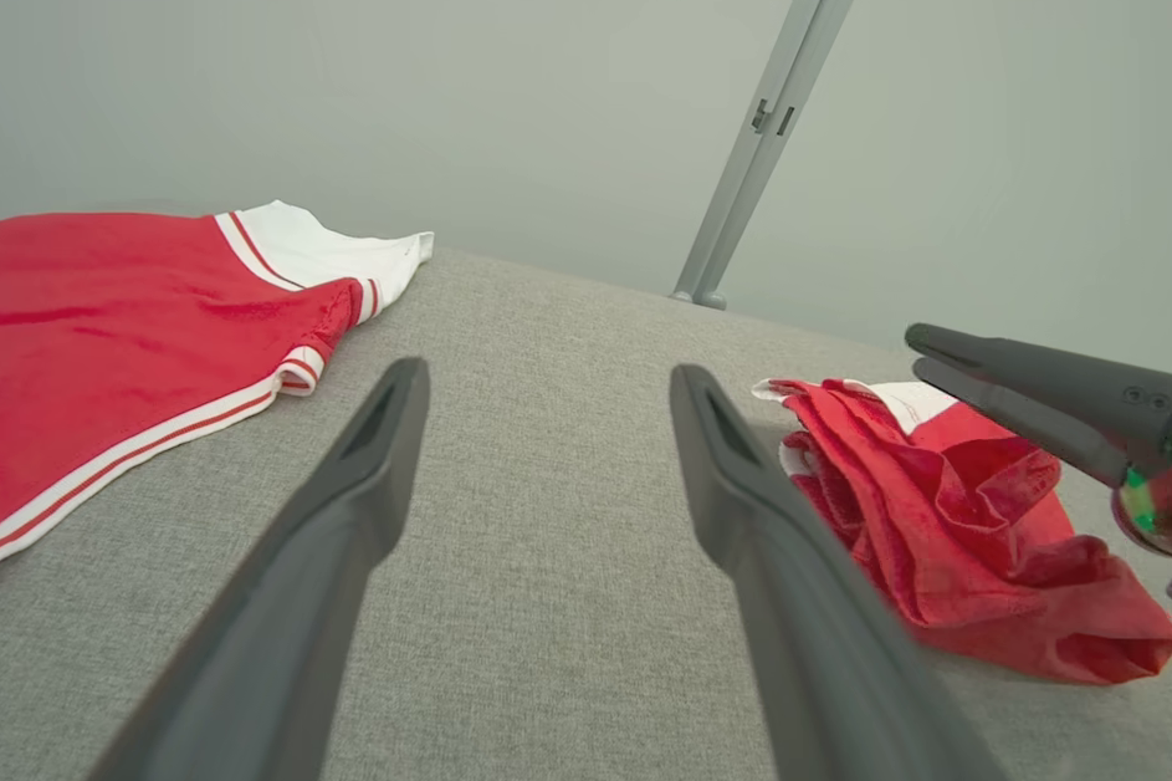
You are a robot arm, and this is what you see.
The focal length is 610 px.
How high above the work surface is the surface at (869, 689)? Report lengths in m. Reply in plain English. Relative to the work surface, the height of the surface at (869, 689) is 0.158 meters.
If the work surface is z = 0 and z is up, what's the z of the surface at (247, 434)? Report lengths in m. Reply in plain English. Relative to the work surface, the height of the surface at (247, 434) is 0.000 meters.
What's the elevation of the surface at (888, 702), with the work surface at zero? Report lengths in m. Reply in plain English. Measured up from the work surface, the surface at (888, 702) is at 0.159 meters.
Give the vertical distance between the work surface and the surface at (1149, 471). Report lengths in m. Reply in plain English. Relative to the work surface, the height of the surface at (1149, 471) is 0.119 meters.
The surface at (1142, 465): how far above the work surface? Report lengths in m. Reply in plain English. The surface at (1142, 465) is 0.119 meters above the work surface.
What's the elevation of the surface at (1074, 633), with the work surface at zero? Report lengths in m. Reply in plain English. Measured up from the work surface, the surface at (1074, 633) is at 0.029 meters.
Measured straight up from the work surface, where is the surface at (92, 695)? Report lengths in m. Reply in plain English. The surface at (92, 695) is 0.000 meters above the work surface.
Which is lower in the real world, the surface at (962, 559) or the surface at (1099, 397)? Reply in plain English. Of the surface at (962, 559) and the surface at (1099, 397), the surface at (962, 559) is lower.
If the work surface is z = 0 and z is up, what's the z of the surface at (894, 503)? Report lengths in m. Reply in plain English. Relative to the work surface, the height of the surface at (894, 503) is 0.050 meters.
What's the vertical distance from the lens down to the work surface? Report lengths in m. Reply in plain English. The camera is 0.206 meters above the work surface.
